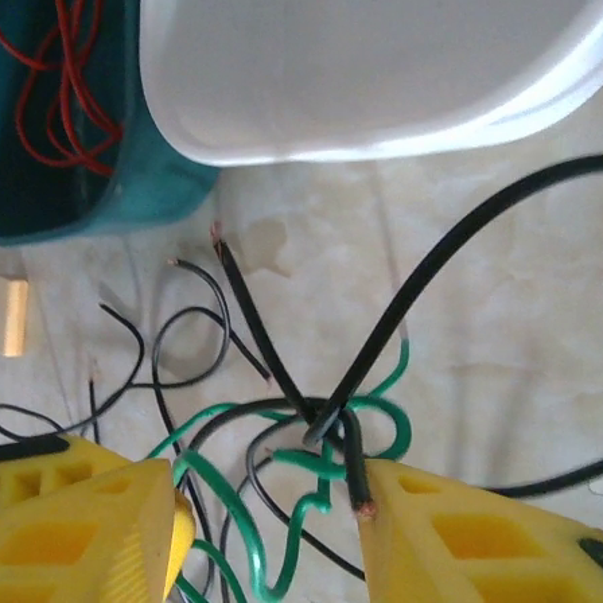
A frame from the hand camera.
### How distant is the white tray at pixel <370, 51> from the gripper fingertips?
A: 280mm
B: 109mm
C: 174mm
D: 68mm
C: 174mm

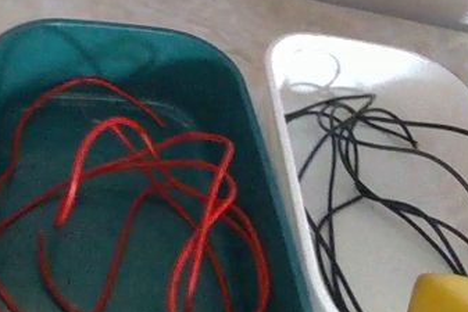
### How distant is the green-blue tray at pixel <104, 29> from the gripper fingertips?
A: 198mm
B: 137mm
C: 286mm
C: 286mm

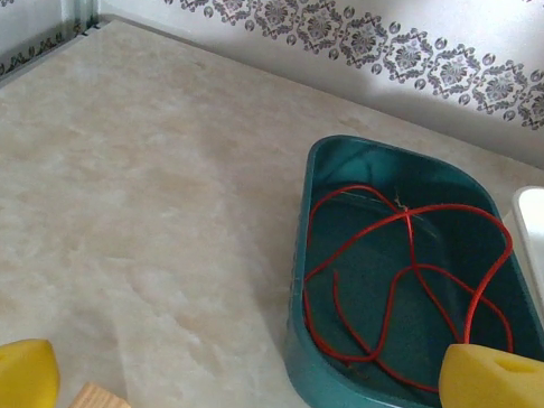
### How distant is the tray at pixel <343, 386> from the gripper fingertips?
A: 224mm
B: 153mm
B: 153mm

